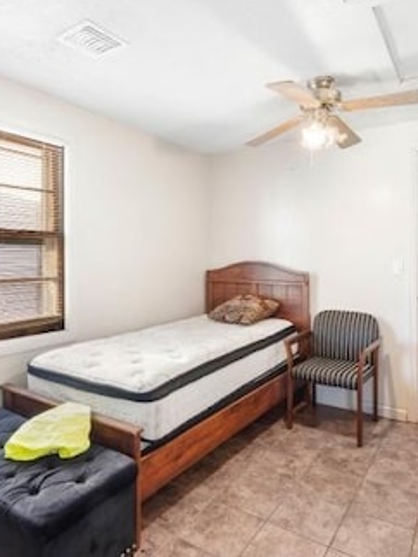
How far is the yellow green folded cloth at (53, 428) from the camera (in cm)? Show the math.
Endpoints: (4, 444), (90, 439)
Real size ~ 38.6 cm
Apparent size = sqrt((90 - 4)**2 + (444 - 439)**2) = 86 px
Focal length ~ 400 px
Distance from the camera = focal length * real size / apparent size = 400 * 38.6 / 86 = 179.5 cm
